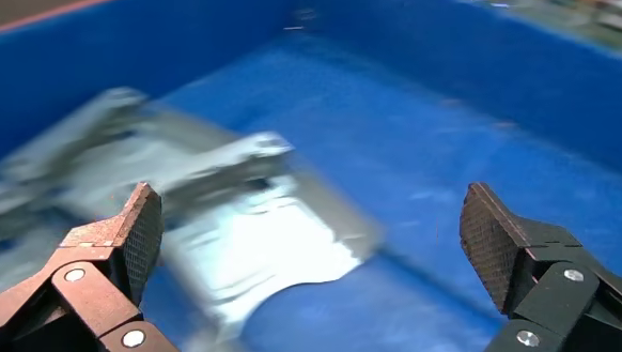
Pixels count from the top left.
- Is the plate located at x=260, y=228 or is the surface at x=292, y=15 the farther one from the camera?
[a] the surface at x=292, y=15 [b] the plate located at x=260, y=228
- [a] the surface at x=292, y=15
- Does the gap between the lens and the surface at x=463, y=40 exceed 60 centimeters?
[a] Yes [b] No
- [b] No
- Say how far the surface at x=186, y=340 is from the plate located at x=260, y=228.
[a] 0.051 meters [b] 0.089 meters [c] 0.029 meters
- [b] 0.089 meters
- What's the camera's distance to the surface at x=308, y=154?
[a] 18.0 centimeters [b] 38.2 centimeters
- [b] 38.2 centimeters
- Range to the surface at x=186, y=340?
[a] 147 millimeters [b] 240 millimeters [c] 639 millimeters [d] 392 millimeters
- [b] 240 millimeters
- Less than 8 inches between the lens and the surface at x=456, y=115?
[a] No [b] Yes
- [a] No
